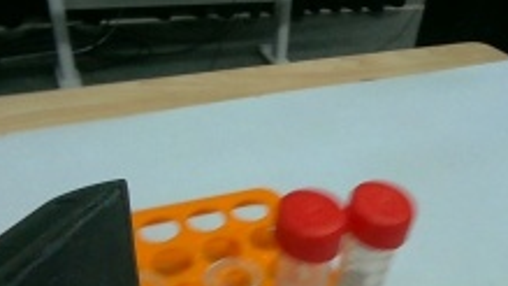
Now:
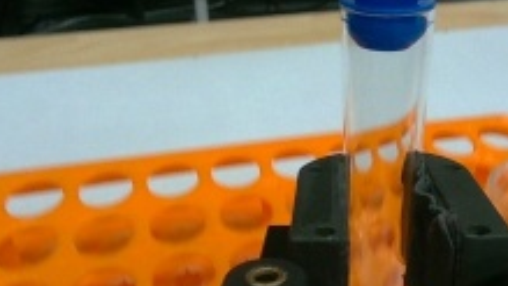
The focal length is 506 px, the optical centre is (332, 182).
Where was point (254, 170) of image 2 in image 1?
hidden
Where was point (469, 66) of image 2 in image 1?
[275, 129]
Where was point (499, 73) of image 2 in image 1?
[301, 134]
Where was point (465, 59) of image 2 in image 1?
[272, 122]
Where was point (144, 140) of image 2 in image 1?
out of view
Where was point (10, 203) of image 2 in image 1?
out of view
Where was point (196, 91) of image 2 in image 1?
out of view
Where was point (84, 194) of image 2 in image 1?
out of view
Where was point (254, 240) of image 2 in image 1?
out of view
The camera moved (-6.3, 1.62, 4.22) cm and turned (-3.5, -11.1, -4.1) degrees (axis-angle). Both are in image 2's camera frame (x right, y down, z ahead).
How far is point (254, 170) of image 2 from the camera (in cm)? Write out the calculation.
Match in image 1: hidden, so can't triangulate
Estimated depth ≈ 19.6 cm
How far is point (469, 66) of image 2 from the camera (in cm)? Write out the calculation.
Match in image 1: (275, 129)
Lens distortion: small
Corrected for the turn = (275, 129) rotated by (3.5, 11.1, 4.1) degrees = (378, 97)
Parallax in x = 378 − 469 = -91 px
Pixels from centre = 378 − 332 = 46 px
Depth = (focal length × move right − pixels from centre × move ahead) ÷ parallax = (506 × (-6.3) − 46 × 4.22) ÷ (-91) = (-3187.8 − 194.12) ÷ (-91) = -3381.92 ÷ (-91) = 37.2 cm
